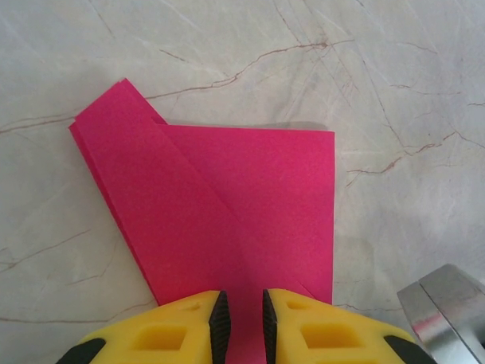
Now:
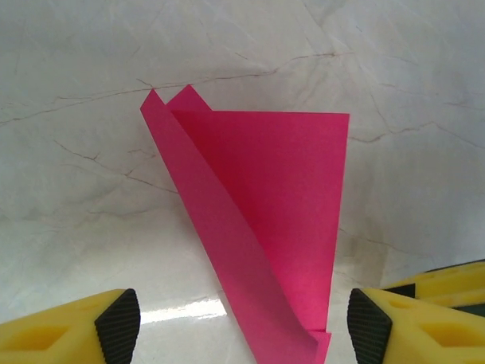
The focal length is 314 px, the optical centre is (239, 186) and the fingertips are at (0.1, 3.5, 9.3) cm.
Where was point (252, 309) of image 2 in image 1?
out of view
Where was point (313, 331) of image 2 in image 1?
out of view
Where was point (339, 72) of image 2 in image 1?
[335, 71]
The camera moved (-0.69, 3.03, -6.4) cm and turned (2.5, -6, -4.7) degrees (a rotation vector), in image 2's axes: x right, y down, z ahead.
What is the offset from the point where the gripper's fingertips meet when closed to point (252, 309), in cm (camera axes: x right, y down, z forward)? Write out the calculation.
Same point in image 1: out of view, so can't triangulate
Depth: about 15.4 cm
Right of the camera = (x - centre x) * depth / focal length = (252 - 239) * 15.4 / 314 = 0.6 cm
Down from the camera = (y - centre y) * depth / focal length = (309 - 186) * 15.4 / 314 = 6.0 cm
From the fingertips = (right, down, depth) - fingertips = (0.6, 6.0, 15.4) - (0.1, 3.5, 9.3) = (0.5, 2.5, 6.1) cm
If I closed now, would that point be between the fingertips? no
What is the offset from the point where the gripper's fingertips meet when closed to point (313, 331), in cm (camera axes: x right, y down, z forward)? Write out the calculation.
Same point in image 1: out of view, so can't triangulate
Depth: about 16.6 cm
Right of the camera = (x - centre x) * depth / focal length = (313 - 239) * 16.6 / 314 = 3.9 cm
Down from the camera = (y - centre y) * depth / focal length = (331 - 186) * 16.6 / 314 = 7.7 cm
From the fingertips = (right, down, depth) - fingertips = (3.9, 7.7, 16.6) - (0.1, 3.5, 9.3) = (3.8, 4.2, 7.3) cm
If I closed now, would that point be between the fingertips? no
